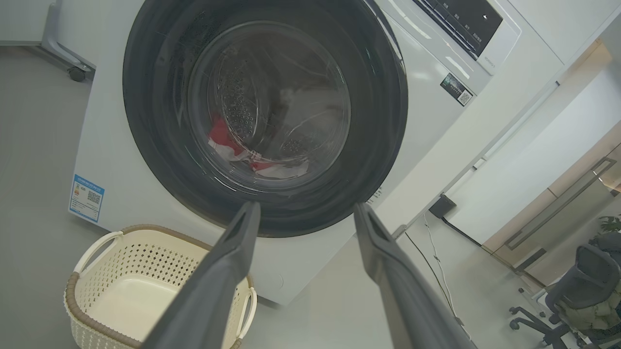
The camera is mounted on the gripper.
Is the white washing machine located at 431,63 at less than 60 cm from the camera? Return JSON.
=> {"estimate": true}
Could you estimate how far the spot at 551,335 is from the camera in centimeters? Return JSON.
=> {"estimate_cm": 217.0}
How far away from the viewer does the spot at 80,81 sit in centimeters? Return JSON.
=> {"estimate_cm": 99.6}
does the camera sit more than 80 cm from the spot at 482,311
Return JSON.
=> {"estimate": true}
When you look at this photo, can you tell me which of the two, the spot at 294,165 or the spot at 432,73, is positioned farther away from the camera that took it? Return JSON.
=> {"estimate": "spot at 294,165"}
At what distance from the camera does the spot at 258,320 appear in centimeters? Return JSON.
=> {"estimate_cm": 64.5}
